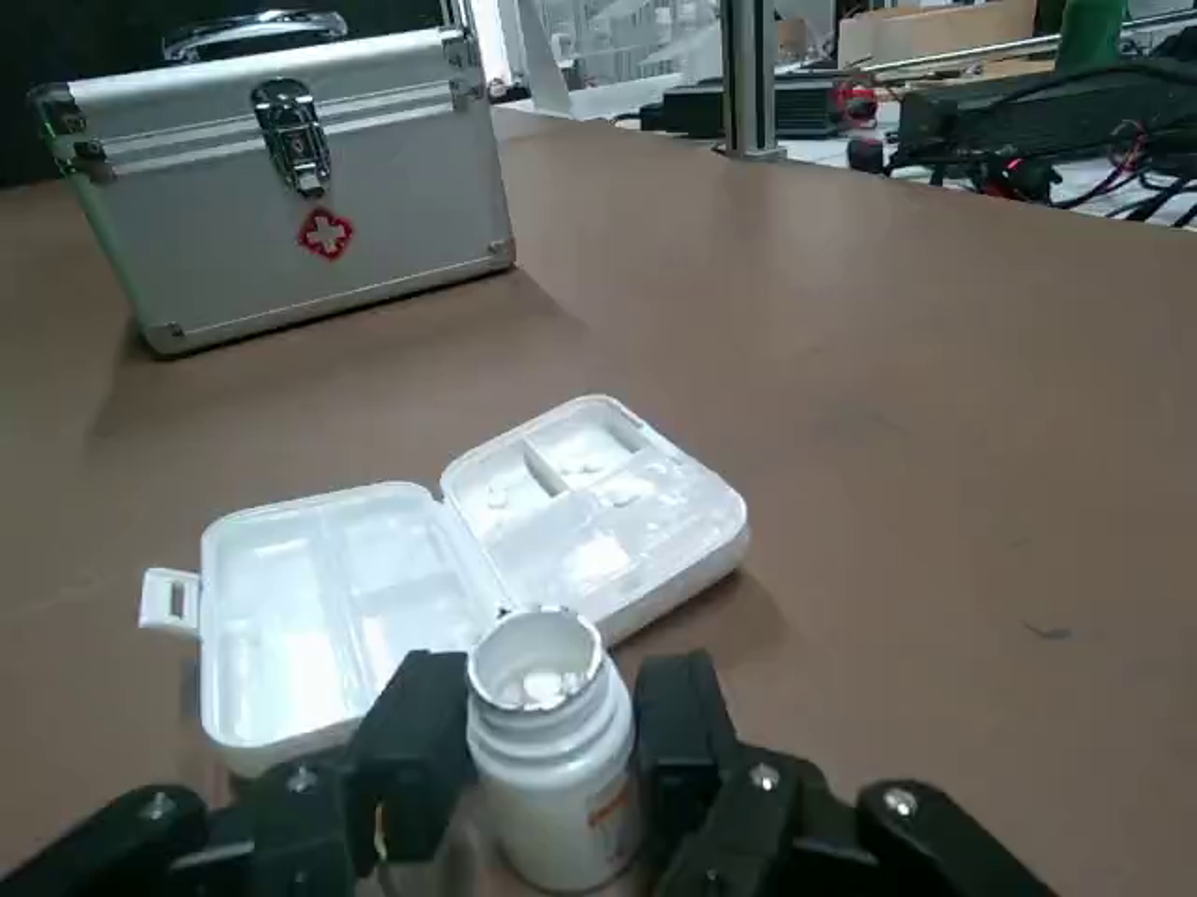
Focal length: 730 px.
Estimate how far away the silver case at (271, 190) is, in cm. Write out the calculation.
Actual span ≈ 24.2 cm
Opposite edges: (92, 223), (495, 151)
Span in the image = √((495 - 92)² + (223 - 151)²) = 409 px
Depth = focal length × actual span / span in the image = 730 × 24.2 / 409 = 43.2 cm
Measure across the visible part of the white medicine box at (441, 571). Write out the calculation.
Actual span ≈ 15.2 cm
Opposite edges: (201, 660), (712, 472)
Span in the image = √((712 - 201)² + (660 - 472)²) = 544 px
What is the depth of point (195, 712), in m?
0.21
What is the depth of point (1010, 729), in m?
0.17
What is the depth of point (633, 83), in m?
1.52
